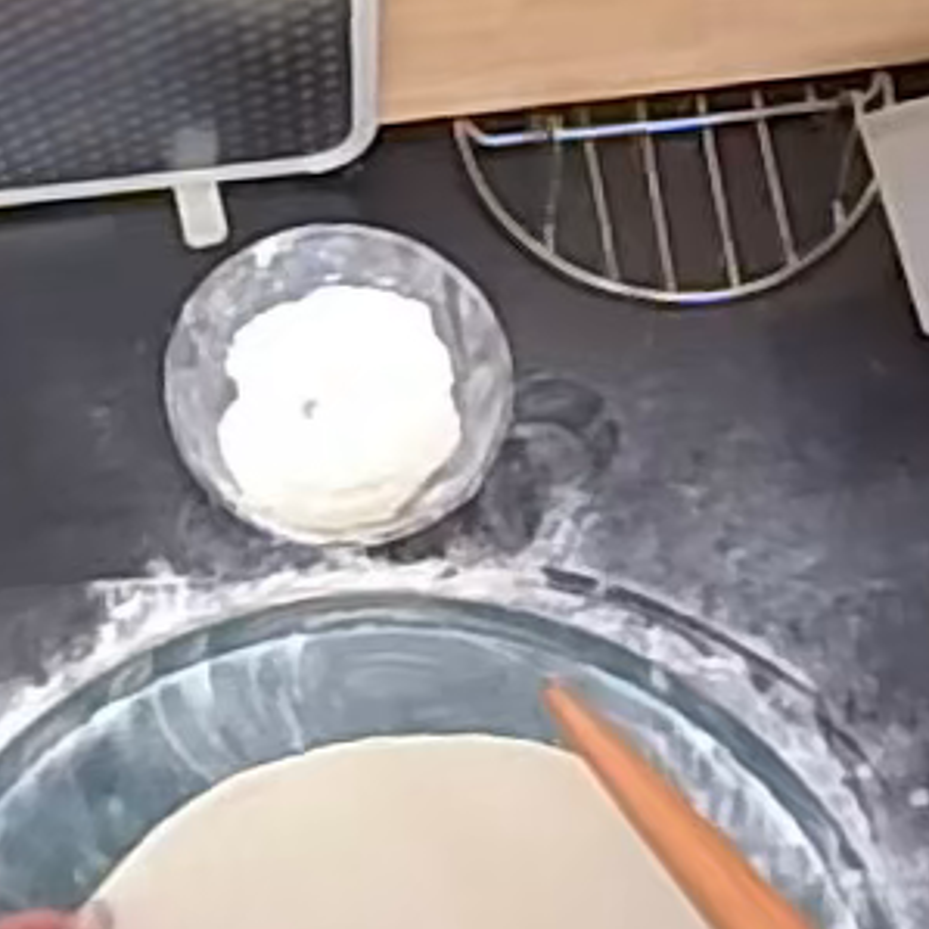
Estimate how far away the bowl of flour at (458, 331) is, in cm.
68.4
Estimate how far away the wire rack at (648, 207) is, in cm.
73.0
